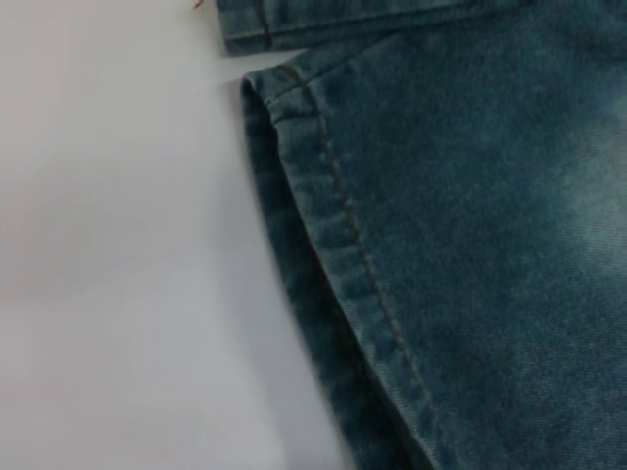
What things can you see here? A blue denim garment with stitched hems and a plain pale surface.
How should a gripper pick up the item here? Pinch a fold of fabric and lift gently.
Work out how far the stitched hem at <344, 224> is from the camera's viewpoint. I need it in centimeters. 21.2
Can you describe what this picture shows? It is a close-up, slightly blurry view of faded blue denim clothing lying on a smooth, light grey surface.
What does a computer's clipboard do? It temporarily holds copied or cut data so it can be pasted elsewhere.
